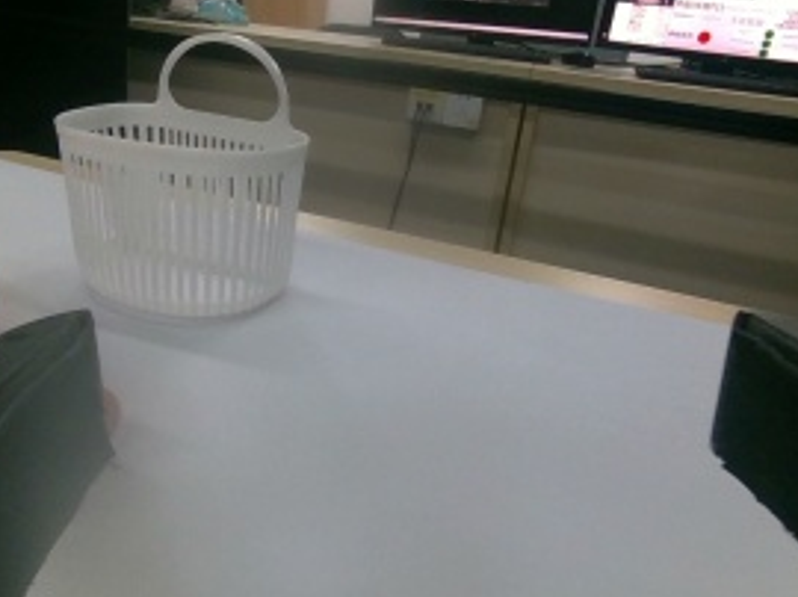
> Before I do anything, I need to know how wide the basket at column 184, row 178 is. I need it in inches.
4.9 inches
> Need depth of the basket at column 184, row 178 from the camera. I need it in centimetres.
30.9 centimetres
